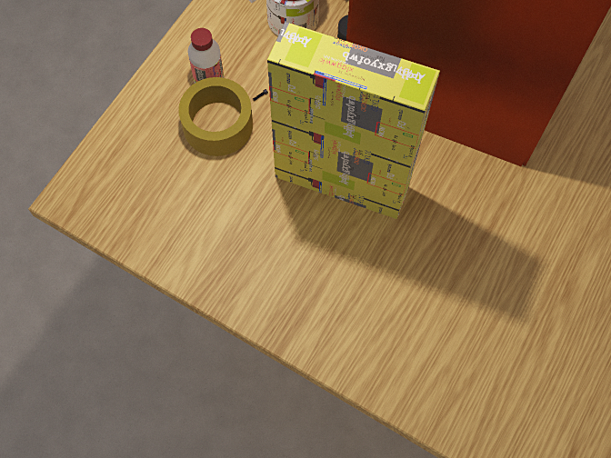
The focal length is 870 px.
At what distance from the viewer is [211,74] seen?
1267mm

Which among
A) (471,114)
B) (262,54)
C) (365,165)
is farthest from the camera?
(262,54)

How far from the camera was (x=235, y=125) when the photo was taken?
4.046ft

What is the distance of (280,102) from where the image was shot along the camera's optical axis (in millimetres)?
1050

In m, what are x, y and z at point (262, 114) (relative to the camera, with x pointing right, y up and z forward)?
(-0.065, 0.172, 1.295)

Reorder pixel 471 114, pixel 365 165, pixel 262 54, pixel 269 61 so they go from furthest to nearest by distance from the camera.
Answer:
pixel 262 54, pixel 471 114, pixel 365 165, pixel 269 61

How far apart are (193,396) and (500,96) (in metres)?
1.113

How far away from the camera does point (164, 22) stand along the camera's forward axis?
234.0 cm

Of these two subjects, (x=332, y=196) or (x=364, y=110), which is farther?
(x=332, y=196)

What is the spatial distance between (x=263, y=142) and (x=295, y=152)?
133mm

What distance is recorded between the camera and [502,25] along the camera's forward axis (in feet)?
3.307

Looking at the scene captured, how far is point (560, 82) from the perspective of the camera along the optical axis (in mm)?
1055

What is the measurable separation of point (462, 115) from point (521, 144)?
9.2cm

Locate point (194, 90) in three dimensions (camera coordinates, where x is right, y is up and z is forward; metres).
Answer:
(-0.162, 0.201, 1.255)

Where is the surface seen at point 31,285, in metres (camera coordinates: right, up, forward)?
(-0.653, -0.135, 2.054)

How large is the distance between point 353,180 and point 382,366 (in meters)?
0.252

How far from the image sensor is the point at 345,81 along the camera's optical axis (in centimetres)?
96.2

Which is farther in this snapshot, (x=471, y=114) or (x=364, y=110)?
(x=471, y=114)

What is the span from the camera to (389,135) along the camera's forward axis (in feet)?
3.367

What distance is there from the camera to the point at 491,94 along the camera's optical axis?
1.135m

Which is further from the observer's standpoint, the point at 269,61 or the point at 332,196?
the point at 332,196

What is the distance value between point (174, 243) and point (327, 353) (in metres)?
0.267

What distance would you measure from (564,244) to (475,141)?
0.193 m
